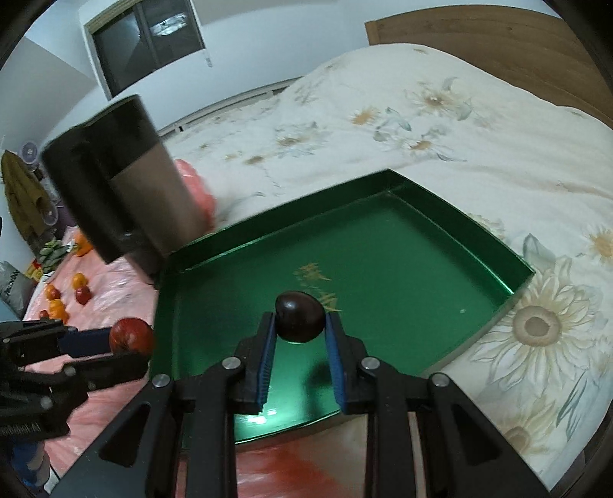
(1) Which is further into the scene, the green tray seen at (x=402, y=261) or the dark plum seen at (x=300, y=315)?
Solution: the green tray
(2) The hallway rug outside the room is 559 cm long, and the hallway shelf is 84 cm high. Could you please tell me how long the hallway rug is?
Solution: 559 cm
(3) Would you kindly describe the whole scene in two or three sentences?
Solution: A black gripper is holding a dark, shiny, round object above an empty-looking green tray on a bed with a floral cover. To the left, another black gripper holds a reddish round object near a large dark piece of equipment, with several small orange and red fruit-like items lying on pinkish plastic. A wooden headboard, white walls and a dark window are visible in the background.
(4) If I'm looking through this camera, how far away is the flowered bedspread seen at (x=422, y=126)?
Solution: 15.1 in
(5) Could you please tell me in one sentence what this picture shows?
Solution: A gripper holds a dark, round, fruit-like object over a green tray that rests on a bed with a floral cover.
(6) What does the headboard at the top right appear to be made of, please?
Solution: Wood, or a wood-look material
